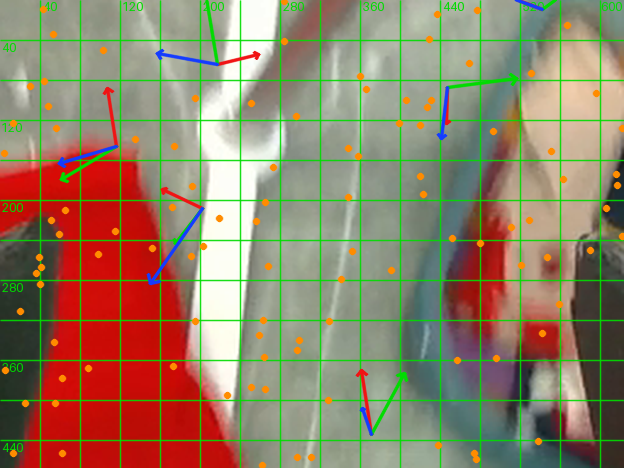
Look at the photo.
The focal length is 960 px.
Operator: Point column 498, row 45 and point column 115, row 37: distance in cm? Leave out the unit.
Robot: 28.4
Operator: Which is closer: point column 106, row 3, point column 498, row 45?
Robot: point column 106, row 3
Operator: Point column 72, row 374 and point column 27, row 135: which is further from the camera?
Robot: point column 27, row 135
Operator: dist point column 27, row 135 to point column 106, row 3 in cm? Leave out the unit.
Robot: 10.3
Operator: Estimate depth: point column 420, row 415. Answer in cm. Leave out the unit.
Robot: 58.4
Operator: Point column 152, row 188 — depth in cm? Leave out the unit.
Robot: 56.5
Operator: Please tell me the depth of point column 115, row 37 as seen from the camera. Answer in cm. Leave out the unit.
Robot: 58.7
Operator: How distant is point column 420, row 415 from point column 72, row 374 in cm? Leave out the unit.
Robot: 21.9
